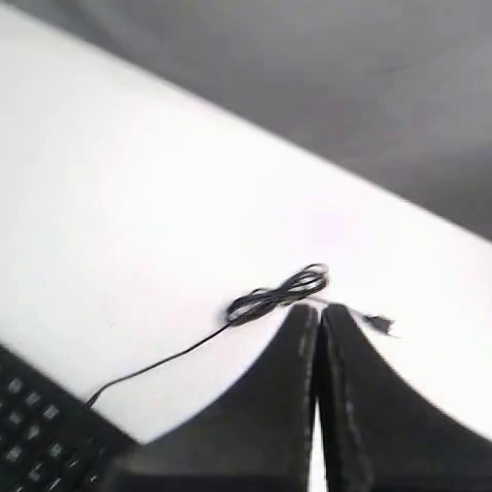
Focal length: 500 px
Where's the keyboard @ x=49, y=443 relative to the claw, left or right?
Left, as far as I can tell.
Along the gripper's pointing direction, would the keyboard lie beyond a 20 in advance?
No
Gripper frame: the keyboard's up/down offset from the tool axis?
Should be 9.1 in down.
